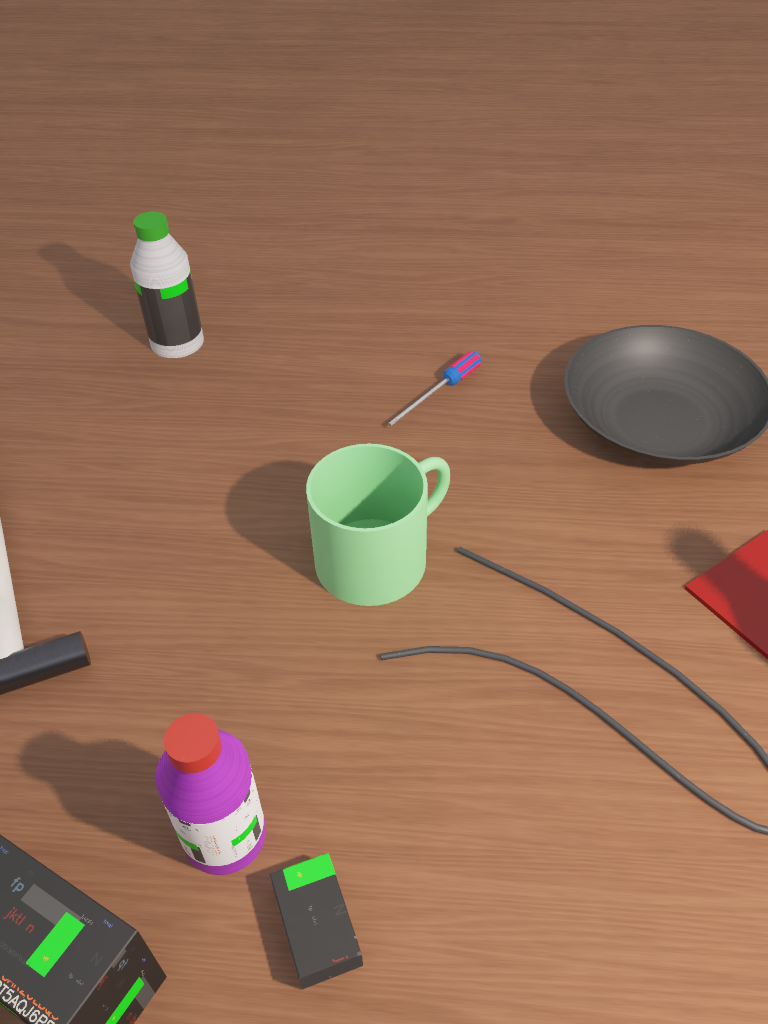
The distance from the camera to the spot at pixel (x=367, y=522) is 78.6 centimeters.
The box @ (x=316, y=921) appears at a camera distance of 55.1 centimeters.
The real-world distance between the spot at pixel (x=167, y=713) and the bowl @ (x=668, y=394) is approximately 54.0 centimeters.
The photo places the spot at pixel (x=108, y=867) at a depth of 59.8 centimeters.
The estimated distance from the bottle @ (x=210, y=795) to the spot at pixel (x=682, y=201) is 92.3 centimeters.
